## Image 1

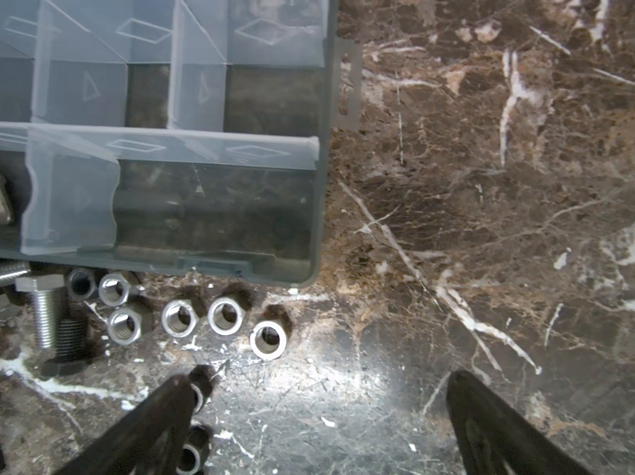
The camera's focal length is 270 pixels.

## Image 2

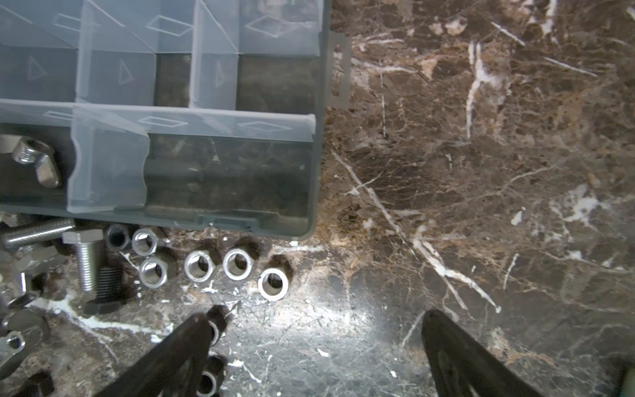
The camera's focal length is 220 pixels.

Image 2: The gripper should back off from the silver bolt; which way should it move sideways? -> right
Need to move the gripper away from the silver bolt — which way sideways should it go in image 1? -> right
